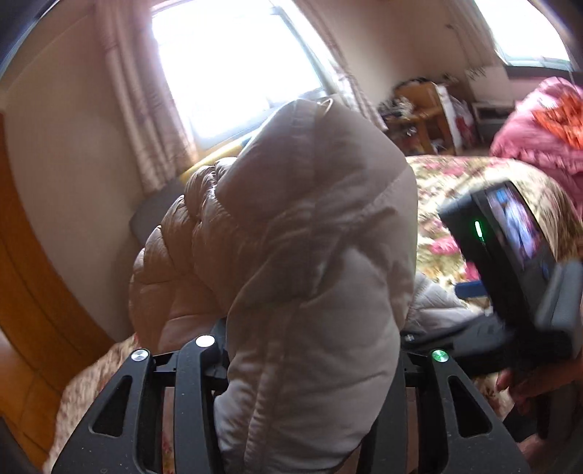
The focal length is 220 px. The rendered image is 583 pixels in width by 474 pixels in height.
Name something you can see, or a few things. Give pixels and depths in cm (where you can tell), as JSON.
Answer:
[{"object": "beige padded coat", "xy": [310, 255]}, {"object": "wooden shelf", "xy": [426, 113], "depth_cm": 144.9}, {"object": "wooden door", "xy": [29, 277]}, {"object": "pink quilt", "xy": [539, 131]}]

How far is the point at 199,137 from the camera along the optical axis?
4.336 ft

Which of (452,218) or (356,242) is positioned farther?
(452,218)

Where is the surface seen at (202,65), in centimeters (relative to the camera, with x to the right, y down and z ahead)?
(-66.0, -129.0, 116.4)

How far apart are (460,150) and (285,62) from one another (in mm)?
1964

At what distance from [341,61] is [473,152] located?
1619 millimetres

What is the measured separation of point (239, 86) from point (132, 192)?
1058mm

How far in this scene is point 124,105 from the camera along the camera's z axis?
2.783 ft

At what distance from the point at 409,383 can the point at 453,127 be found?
100.62 inches

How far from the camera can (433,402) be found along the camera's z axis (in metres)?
0.050

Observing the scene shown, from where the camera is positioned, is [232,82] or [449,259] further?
[232,82]

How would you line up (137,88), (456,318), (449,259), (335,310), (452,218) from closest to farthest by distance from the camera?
1. (335,310)
2. (452,218)
3. (456,318)
4. (449,259)
5. (137,88)

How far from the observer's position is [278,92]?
1.472m

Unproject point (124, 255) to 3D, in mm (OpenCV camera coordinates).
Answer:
(-1098, 80, 1160)

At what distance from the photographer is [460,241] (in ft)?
0.322

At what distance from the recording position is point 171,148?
3.589 ft

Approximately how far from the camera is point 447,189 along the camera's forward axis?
1.342 ft

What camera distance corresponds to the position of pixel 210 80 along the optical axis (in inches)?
48.62
